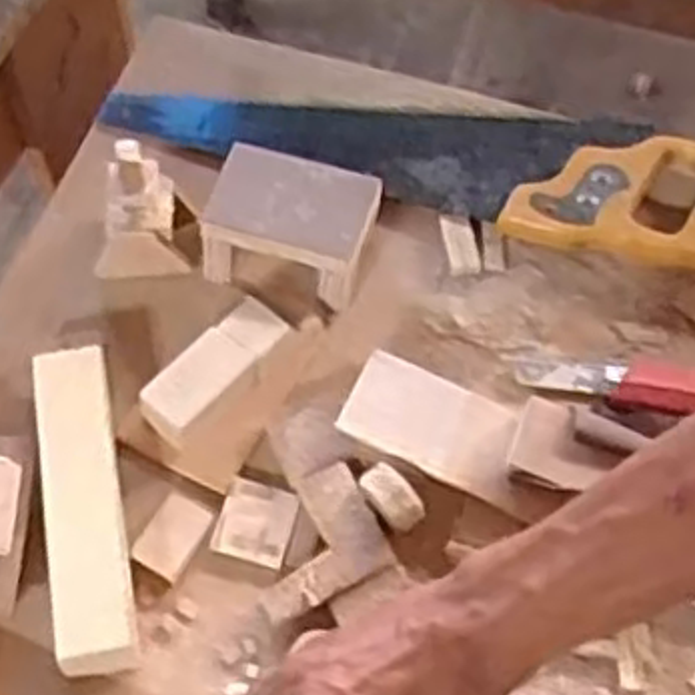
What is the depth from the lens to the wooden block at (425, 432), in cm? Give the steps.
Opposite edges: (340, 408), (512, 486)
Physical size across the line of sight: about 10.2 cm
Size in pixels = sqrt((512 - 340)^2 + (486 - 408)^2) = 189 px
Focal length: about 1210 px
Depth = focal length * physical size / size in pixels = 1210 * 10.2 / 189 = 65.3 cm
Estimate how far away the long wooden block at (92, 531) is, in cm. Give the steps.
Opposite edges: (71, 348), (98, 674)
Physical size across the line of sight: about 16.8 cm
Size in pixels = sqrt((98 - 71)^2 + (674 - 348)^2) = 327 px
Depth = focal length * physical size / size in pixels = 1210 * 16.8 / 327 = 62.2 cm
